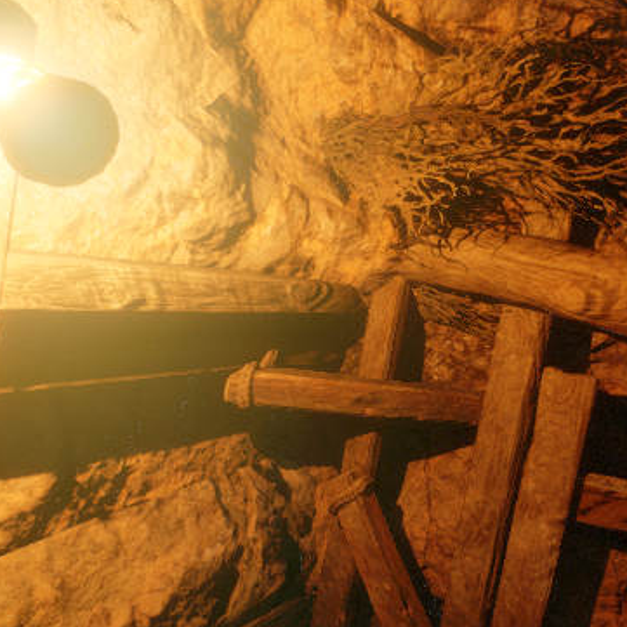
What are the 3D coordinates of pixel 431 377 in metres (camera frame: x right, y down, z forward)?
(0.74, 0.39, 3.40)

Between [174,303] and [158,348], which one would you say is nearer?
[174,303]

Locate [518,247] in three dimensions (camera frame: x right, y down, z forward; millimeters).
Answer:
(975, -313, 2529)

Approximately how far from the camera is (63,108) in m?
1.22

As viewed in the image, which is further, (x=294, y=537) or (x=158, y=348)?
(x=294, y=537)

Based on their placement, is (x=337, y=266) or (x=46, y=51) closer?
(x=46, y=51)

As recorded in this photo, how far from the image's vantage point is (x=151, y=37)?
234 centimetres

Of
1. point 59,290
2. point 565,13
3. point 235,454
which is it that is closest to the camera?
point 59,290

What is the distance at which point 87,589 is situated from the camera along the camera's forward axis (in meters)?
2.48

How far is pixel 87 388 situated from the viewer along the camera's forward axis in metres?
2.40

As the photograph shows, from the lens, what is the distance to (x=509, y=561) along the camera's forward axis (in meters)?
2.78

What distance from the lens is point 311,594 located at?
3434mm

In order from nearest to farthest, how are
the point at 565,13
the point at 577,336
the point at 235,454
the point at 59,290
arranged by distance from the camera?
the point at 59,290
the point at 565,13
the point at 577,336
the point at 235,454

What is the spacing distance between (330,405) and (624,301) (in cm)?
146

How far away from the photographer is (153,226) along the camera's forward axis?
2.41m

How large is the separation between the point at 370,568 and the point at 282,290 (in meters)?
1.52

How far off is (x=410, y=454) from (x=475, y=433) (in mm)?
445

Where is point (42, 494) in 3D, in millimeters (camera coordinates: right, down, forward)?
(-1086, 730, 2414)

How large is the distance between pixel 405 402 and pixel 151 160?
1.69 meters

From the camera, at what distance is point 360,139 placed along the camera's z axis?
9.86 feet

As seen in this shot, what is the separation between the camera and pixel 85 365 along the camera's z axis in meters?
2.15

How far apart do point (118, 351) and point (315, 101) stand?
5.24ft

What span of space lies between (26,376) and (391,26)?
221cm
